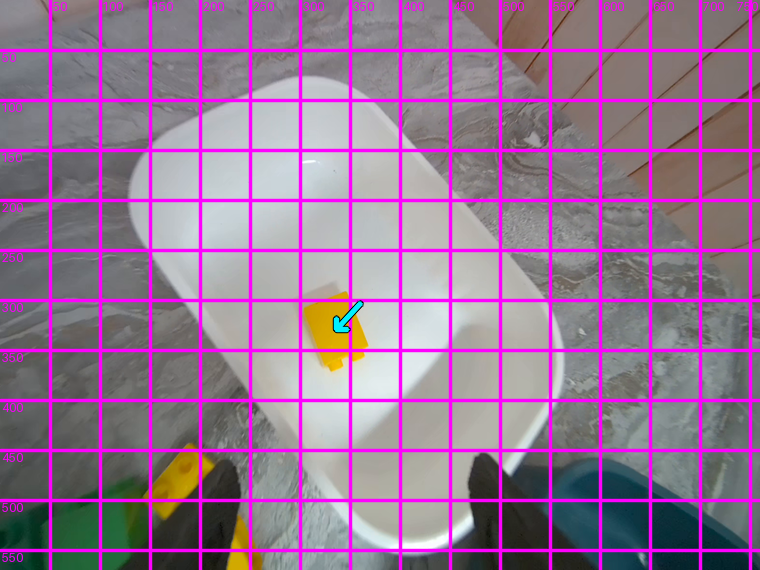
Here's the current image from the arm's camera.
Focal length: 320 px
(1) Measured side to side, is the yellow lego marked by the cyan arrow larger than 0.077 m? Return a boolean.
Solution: false
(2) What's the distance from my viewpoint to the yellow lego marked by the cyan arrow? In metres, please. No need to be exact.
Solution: 0.21 m
